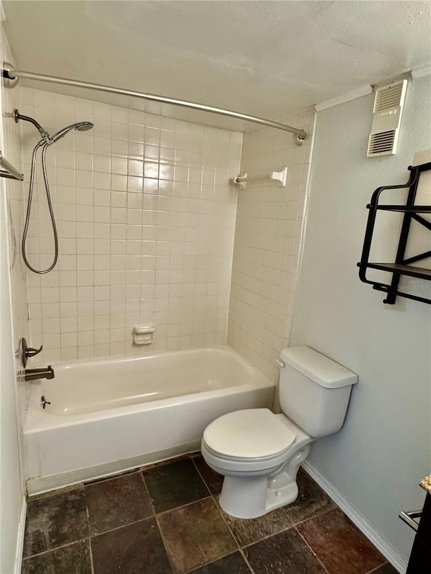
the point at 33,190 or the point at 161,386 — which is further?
the point at 161,386

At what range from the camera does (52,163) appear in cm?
203

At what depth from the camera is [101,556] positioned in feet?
4.67

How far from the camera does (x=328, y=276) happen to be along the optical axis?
1.79 meters

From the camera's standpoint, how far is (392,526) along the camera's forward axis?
4.82ft

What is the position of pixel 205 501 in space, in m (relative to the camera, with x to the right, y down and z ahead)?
(-0.05, 1.13, 1.74)

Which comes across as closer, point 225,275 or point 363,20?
point 363,20

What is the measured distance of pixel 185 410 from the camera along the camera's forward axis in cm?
195

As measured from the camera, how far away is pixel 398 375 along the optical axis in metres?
1.44

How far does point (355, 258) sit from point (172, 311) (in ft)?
4.73

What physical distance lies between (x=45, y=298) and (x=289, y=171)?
5.77ft

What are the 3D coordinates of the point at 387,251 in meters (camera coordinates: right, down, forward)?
(0.77, -0.16, 1.47)

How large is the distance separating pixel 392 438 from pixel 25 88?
2636mm

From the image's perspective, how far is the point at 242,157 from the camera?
2.54 meters

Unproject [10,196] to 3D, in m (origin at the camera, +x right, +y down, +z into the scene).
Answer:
(-0.88, -0.39, 1.42)

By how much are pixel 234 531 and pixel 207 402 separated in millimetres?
645

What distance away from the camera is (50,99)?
1.95 m

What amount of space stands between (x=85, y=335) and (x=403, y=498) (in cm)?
203

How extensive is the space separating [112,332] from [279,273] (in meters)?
1.27

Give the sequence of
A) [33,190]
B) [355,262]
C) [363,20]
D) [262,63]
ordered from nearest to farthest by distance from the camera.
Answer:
1. [363,20]
2. [262,63]
3. [355,262]
4. [33,190]

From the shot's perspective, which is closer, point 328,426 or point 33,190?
point 328,426

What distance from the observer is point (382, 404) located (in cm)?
152

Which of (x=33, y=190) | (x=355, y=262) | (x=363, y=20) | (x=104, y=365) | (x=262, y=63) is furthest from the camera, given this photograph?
(x=104, y=365)
